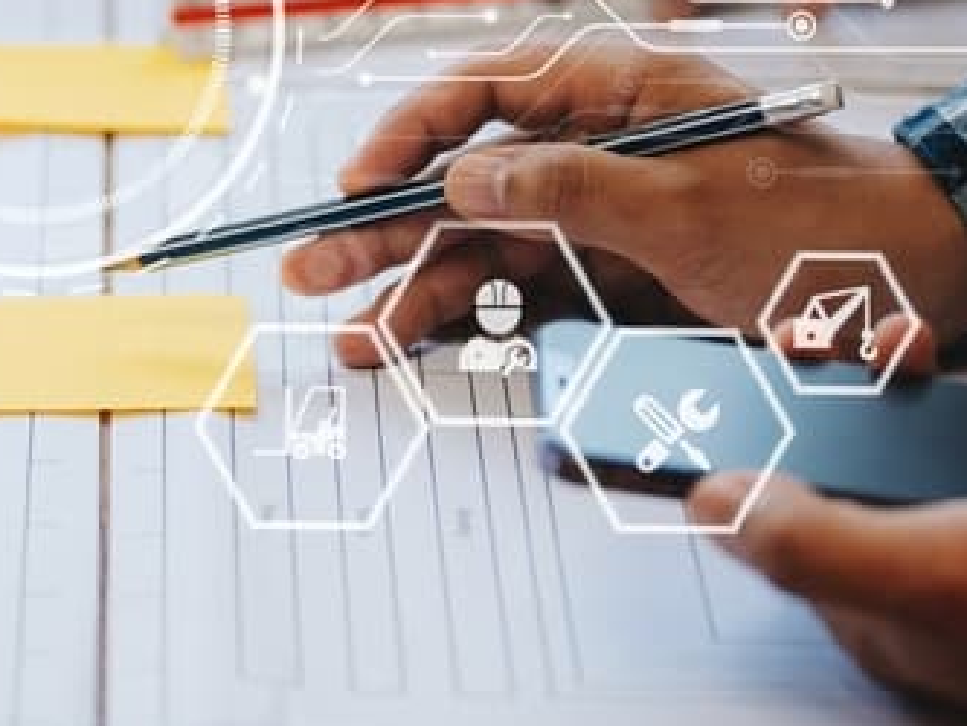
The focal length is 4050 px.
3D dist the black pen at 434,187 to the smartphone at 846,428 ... 12 cm.
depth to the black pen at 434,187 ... 100 cm.
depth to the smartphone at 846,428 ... 94 cm.
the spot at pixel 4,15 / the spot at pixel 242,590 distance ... 25 cm.
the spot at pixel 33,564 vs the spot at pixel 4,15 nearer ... The spot at pixel 33,564.
